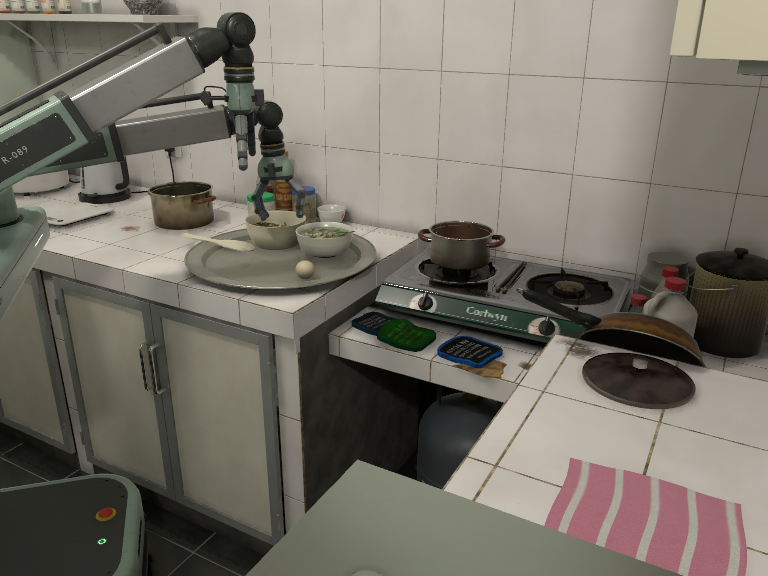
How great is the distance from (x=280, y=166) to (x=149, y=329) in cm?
58.3

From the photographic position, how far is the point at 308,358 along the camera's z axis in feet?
5.298

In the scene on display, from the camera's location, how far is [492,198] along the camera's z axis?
1.930 metres

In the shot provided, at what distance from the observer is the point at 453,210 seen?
200.4 centimetres

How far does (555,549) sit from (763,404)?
27.07 inches

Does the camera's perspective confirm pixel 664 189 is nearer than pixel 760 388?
No

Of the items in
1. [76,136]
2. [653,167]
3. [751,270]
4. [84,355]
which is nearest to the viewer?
[76,136]

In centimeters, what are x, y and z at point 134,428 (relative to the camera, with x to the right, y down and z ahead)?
(-74.7, 42.0, 198.6)

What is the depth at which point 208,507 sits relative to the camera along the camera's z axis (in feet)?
6.321

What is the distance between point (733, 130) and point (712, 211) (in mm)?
200

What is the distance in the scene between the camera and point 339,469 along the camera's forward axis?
1.874m

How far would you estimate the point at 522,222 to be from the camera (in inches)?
75.18

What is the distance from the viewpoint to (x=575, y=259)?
186.9 cm

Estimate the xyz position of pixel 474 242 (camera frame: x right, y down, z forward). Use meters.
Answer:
(0.237, -0.119, 1.741)

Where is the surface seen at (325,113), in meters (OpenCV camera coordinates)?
(-0.186, -0.555, 2.111)

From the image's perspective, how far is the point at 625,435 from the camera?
1.084 metres

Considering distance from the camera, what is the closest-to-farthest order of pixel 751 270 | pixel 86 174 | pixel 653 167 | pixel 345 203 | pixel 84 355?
pixel 751 270 < pixel 653 167 < pixel 84 355 < pixel 345 203 < pixel 86 174

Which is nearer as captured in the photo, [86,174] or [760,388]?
[760,388]

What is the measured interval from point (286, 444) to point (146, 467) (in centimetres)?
59.5

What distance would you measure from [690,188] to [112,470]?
1.886 m

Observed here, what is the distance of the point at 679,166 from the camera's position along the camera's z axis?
1.660 m

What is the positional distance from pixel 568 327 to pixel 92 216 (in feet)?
5.127
